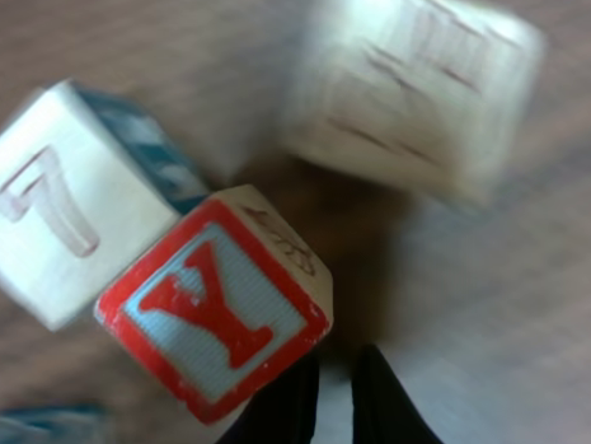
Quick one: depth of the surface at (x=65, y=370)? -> Roughly 4.1 in
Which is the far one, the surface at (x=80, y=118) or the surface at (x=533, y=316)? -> The surface at (x=533, y=316)
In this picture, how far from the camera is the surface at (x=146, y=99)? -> Roughly 3.7 in
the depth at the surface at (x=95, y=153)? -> Roughly 2.6 in
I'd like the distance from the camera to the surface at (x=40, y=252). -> Roughly 2.7 in
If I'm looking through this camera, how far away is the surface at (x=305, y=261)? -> Roughly 3.1 in
